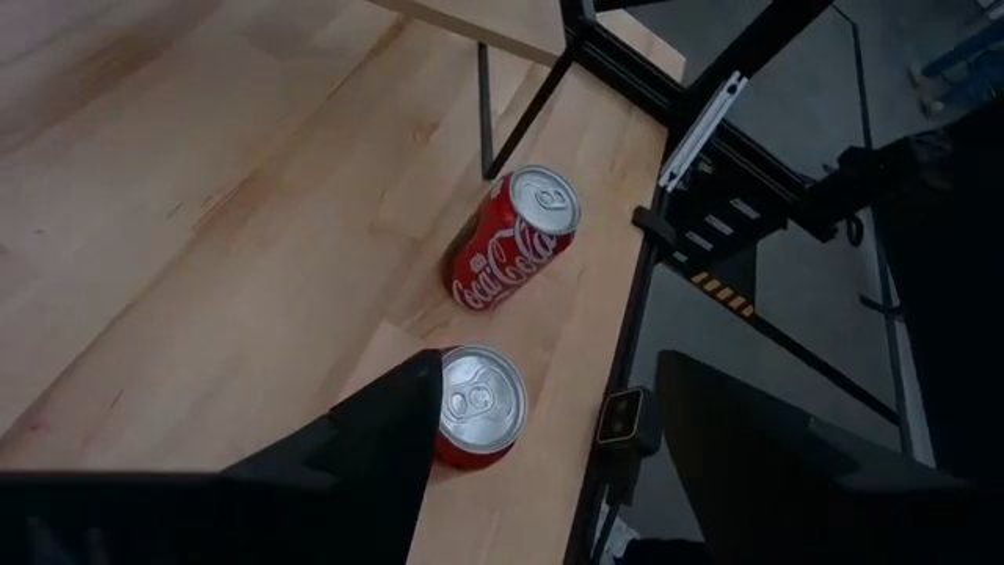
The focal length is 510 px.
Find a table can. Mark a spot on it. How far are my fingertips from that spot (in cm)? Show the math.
Where the fingertips would meet: at (552, 376), depth ≈ 11.0 cm
Table can: at (479, 399), depth ≈ 25.3 cm
Ahead = object depth − fingertip depth = 25.3 − 11.0 = 14.3 cm
Right of the fingertips ≈ -2.3 cm
Down from the fingertips ≈ 3.7 cm
Straight-line distance = √(ahead² + right² + down²) = √(14.3² + (-2.3)² + 3.7²) = 14.9 cm
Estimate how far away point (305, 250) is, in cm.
37.6
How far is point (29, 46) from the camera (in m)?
0.35
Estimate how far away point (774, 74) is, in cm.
297.6
